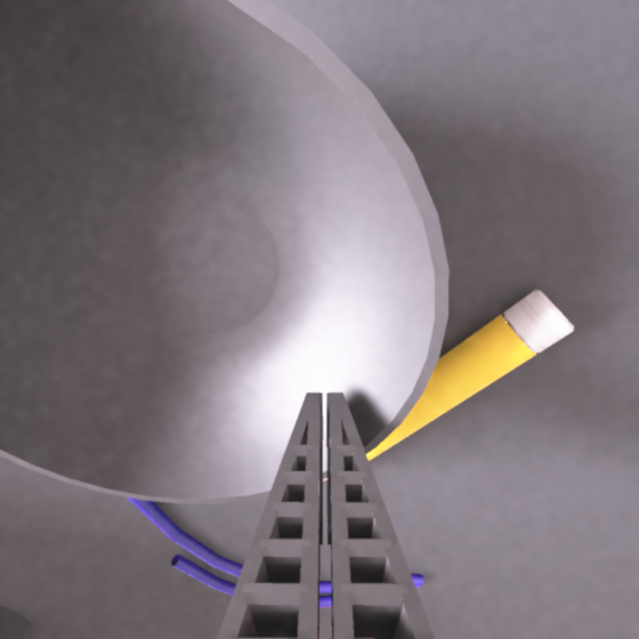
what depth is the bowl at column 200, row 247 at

12.1 cm

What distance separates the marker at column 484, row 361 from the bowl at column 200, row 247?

10.3 cm

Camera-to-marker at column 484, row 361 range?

13.3 cm

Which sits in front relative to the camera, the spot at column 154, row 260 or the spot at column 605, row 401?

the spot at column 154, row 260

